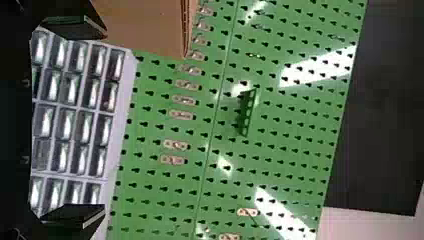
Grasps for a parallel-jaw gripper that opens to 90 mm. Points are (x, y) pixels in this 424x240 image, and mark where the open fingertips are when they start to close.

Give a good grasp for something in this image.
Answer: [[62, 87], [82, 91]]

